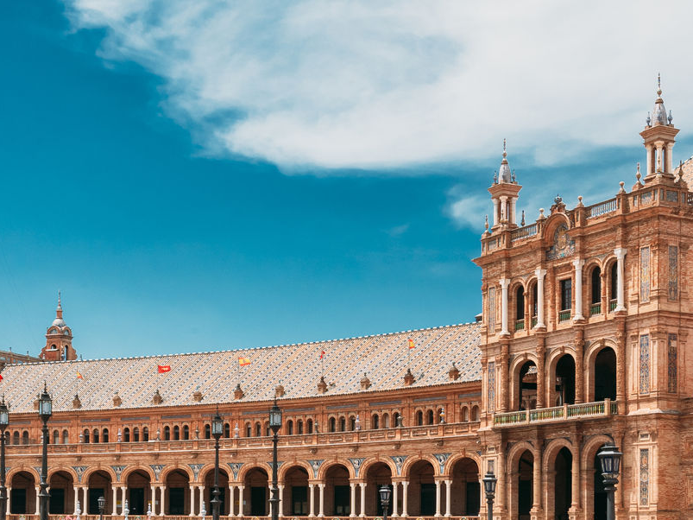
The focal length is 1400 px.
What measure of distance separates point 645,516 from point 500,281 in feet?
51.1

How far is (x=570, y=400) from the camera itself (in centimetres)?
6738

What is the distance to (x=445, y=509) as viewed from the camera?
73.1 metres

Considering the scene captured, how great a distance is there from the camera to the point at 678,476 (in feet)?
193

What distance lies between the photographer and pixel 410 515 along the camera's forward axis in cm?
7522

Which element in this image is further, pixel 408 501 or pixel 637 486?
pixel 408 501

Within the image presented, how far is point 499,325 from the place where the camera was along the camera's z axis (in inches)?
2751

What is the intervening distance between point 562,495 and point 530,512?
75.0 inches

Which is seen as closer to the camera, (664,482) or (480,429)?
(664,482)

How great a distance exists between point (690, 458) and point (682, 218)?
10025 mm

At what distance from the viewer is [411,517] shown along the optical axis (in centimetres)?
7310

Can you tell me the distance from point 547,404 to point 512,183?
39.5 feet

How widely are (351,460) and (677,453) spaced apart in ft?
79.8

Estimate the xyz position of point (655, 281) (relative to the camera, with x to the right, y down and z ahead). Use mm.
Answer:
(13004, 907, 59665)

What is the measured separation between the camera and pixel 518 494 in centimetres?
6784

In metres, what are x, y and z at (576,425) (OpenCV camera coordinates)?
(10.27, 7.42, 63.06)

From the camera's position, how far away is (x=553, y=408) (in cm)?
6412

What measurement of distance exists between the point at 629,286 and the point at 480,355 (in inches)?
676

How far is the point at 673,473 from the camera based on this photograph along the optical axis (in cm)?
5869

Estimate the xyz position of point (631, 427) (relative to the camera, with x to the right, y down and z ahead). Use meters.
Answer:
(12.15, 7.15, 60.25)
